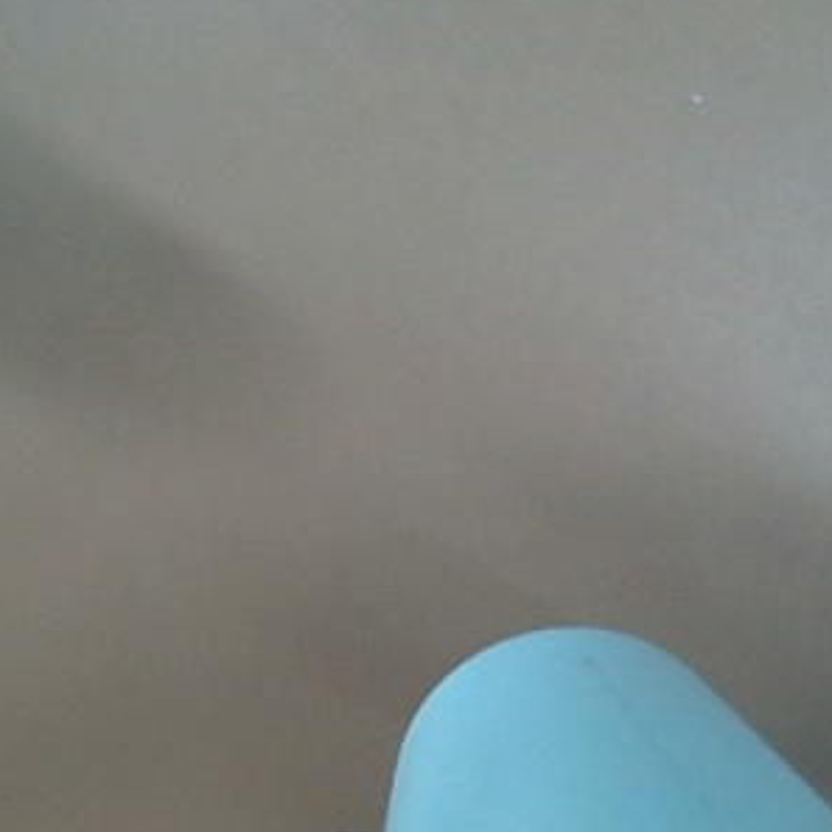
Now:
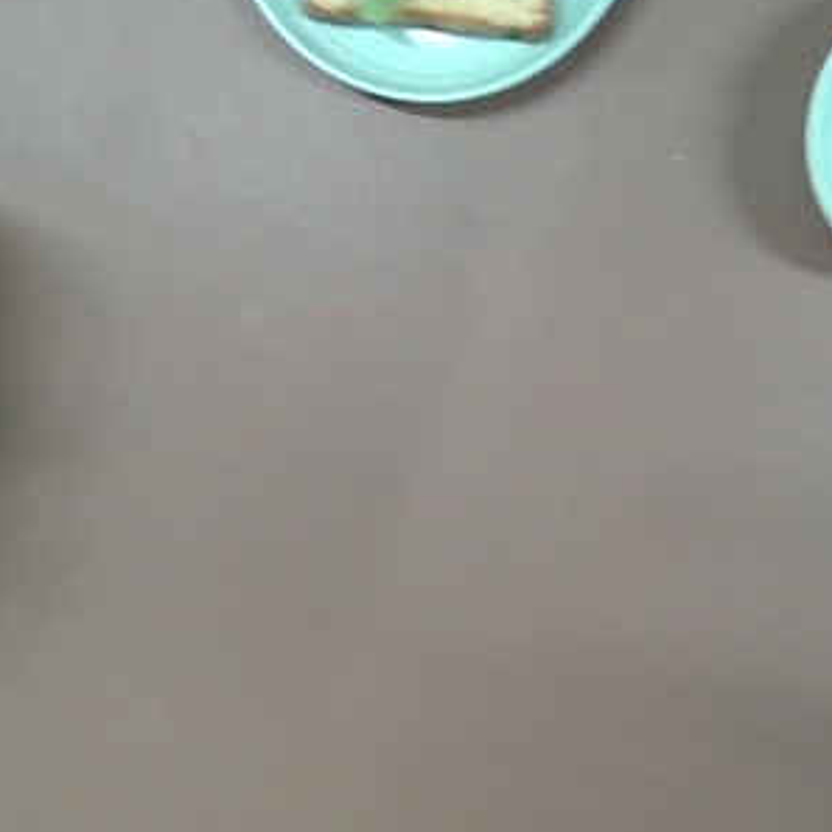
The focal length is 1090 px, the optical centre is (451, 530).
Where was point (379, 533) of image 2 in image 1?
out of view
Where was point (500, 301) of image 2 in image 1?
out of view
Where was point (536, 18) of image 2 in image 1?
out of view
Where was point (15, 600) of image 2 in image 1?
out of view
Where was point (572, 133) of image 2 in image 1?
out of view
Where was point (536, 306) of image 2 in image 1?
out of view
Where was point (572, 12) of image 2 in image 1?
out of view
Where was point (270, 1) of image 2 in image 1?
out of view
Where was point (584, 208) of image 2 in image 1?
out of view
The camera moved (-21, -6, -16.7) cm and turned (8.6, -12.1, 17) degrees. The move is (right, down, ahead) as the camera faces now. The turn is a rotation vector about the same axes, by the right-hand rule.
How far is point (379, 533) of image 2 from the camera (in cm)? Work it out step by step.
In image 1: out of view, so can't triangulate
Depth ≈ 58.3 cm
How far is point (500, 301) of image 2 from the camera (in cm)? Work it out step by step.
In image 1: out of view, so can't triangulate
Depth ≈ 55.0 cm
